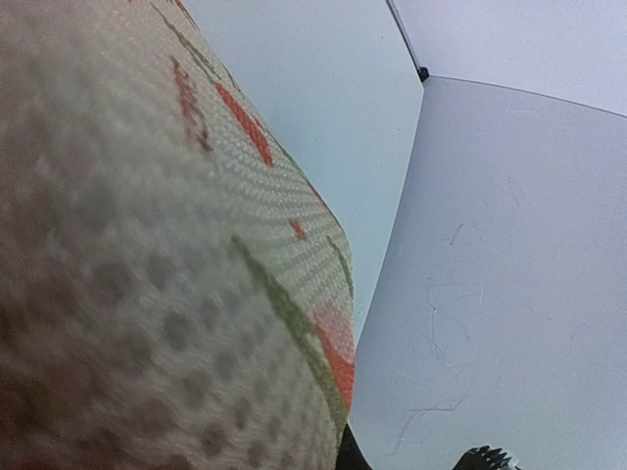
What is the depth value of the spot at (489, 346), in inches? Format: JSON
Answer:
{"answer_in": 19.7}
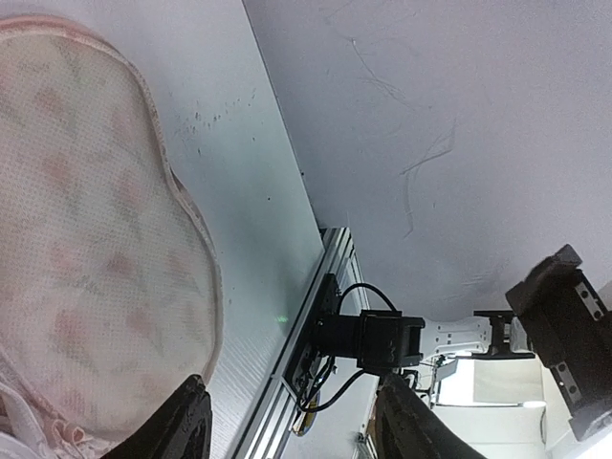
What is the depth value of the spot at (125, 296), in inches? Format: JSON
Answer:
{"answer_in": 8.0}
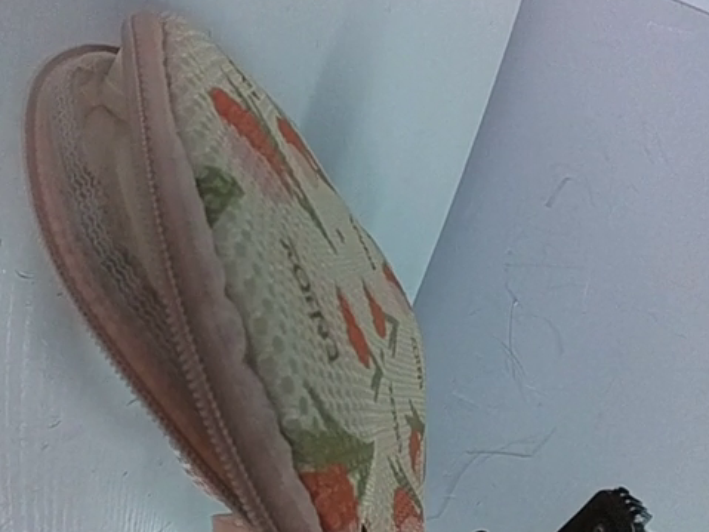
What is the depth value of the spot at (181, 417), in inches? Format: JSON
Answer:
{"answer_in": 2.8}
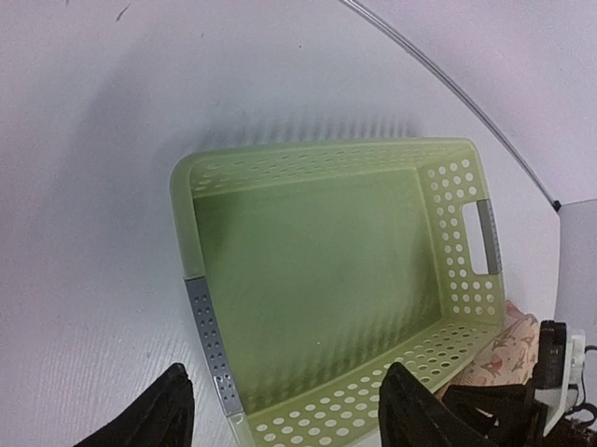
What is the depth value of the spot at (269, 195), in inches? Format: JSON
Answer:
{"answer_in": 10.5}
